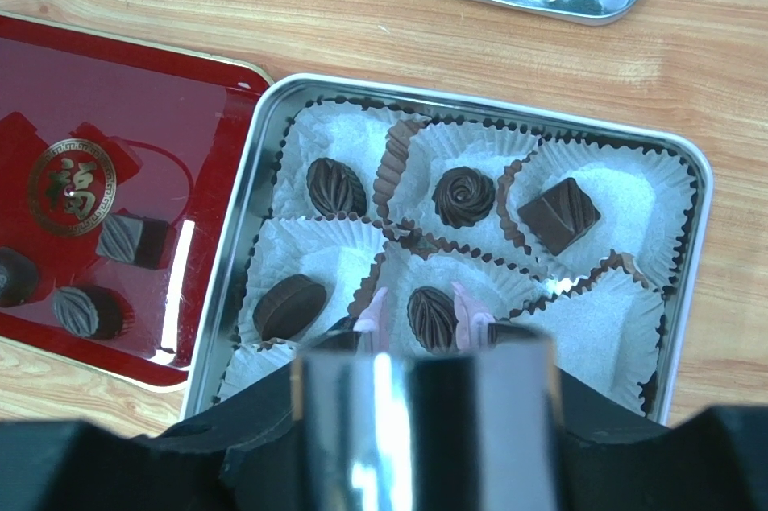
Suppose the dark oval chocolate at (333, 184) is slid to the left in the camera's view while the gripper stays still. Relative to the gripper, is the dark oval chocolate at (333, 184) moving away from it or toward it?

away from it

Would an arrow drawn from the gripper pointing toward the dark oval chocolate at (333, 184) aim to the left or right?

left

